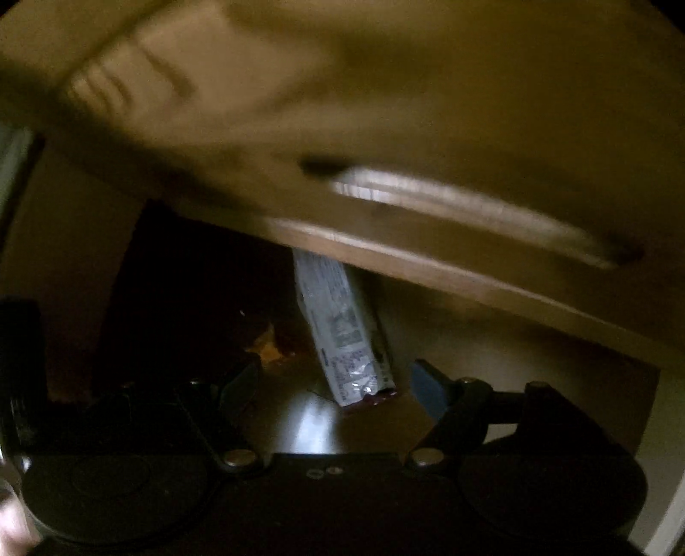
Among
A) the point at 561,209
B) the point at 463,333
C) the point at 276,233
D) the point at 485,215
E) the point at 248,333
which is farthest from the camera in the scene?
the point at 248,333

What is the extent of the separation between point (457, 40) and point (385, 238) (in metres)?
0.13

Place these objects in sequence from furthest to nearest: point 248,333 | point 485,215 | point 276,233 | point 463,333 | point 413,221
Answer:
point 248,333, point 463,333, point 276,233, point 413,221, point 485,215

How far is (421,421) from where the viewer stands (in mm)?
269

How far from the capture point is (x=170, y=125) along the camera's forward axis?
110 millimetres

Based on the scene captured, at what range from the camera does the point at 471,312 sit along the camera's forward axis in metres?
0.26

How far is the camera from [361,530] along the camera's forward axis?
40 mm

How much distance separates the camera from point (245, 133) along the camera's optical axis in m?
0.11

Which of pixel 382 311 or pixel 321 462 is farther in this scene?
pixel 382 311

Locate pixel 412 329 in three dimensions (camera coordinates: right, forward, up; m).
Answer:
(0.063, 0.278, -0.031)

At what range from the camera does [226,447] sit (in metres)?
0.06

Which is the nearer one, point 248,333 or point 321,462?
point 321,462

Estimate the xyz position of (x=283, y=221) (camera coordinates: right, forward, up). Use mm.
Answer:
(-38, 203, 48)

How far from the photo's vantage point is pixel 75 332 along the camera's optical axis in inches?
7.75

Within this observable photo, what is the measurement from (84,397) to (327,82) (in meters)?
0.31

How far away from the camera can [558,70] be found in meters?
0.04

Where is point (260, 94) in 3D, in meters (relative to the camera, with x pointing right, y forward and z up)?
(-0.024, 0.079, 0.060)

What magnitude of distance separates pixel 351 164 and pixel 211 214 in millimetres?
165

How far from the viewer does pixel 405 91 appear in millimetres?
63

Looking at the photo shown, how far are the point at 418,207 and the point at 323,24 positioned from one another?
0.08 metres

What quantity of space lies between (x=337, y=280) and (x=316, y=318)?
3.7cm

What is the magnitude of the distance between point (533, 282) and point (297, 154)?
0.13 metres

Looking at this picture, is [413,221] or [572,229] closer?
[572,229]
